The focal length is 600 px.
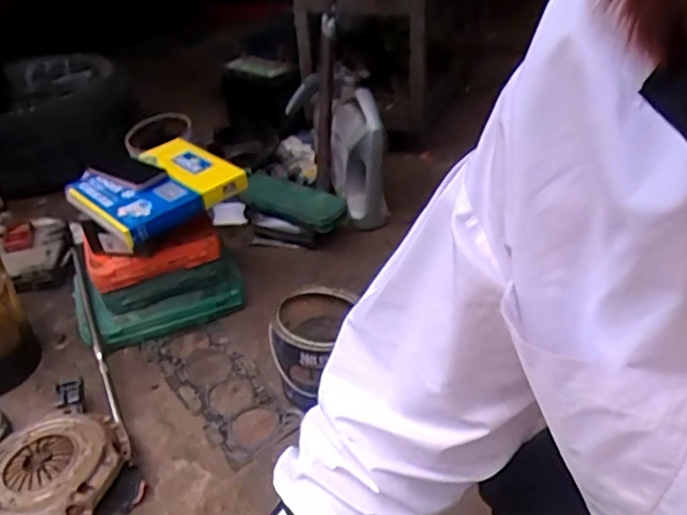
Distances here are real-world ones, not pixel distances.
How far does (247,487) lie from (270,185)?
28.15 inches

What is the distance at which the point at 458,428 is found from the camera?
0.350m

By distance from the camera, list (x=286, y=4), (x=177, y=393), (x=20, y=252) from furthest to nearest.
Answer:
(x=286, y=4) → (x=20, y=252) → (x=177, y=393)

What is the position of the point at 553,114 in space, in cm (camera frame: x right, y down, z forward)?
(8.5, -5.8, 24.4)

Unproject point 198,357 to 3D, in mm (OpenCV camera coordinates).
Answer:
(-256, 177, 1046)

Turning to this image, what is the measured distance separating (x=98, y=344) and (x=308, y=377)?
38.1 cm

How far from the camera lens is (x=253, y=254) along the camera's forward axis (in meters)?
1.248

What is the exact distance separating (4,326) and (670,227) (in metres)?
0.991

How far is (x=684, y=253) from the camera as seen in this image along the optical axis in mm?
210

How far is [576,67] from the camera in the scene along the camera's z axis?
234mm

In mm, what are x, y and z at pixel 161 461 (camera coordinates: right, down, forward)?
(-274, 306, 882)

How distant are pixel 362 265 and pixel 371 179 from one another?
19.9cm

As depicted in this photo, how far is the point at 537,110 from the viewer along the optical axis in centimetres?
24.9

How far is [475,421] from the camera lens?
0.347 m

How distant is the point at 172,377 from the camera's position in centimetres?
101.0

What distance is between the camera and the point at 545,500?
0.413 m

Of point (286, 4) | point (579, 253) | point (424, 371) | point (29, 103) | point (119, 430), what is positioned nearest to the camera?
point (579, 253)

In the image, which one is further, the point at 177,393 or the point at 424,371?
the point at 177,393

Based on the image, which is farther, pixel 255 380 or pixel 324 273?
pixel 324 273

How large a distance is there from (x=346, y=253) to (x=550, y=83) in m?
1.043

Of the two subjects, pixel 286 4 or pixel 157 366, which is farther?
pixel 286 4

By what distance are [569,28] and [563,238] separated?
84 millimetres

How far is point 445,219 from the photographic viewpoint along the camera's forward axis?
33.2 centimetres
